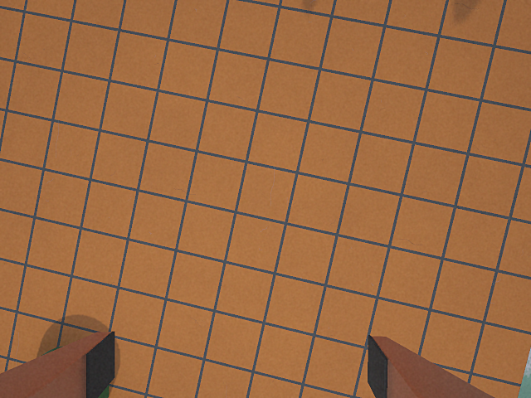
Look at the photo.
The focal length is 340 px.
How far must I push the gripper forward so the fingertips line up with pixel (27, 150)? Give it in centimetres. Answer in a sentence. Pixel (27, 150) lies ahead of the gripper tips, along the gripper axis, by 14 centimetres.
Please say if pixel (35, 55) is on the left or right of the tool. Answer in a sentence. Pixel (35, 55) lies to the gripper's left.
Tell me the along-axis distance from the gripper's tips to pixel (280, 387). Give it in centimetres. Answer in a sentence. The approach-axis offset between the TCP and pixel (280, 387) is 13 centimetres.
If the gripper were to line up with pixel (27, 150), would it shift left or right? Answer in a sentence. To grasp pixel (27, 150), the jaws have to slide left.
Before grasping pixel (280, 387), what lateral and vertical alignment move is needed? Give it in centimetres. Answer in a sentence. Aiming the tool tip at pixel (280, 387) without moving forward requires 2 centimetres to the right and 9 centimetres down.
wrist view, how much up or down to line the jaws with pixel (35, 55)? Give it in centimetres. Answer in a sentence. In the eye-in-hand camera, the up/down gap between the gripper's aim and pixel (35, 55) is 16 centimetres up.
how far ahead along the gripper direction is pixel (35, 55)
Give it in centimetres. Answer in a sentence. Depth-wise, along the approach, pixel (35, 55) lies in front of the fingers by 14 centimetres.
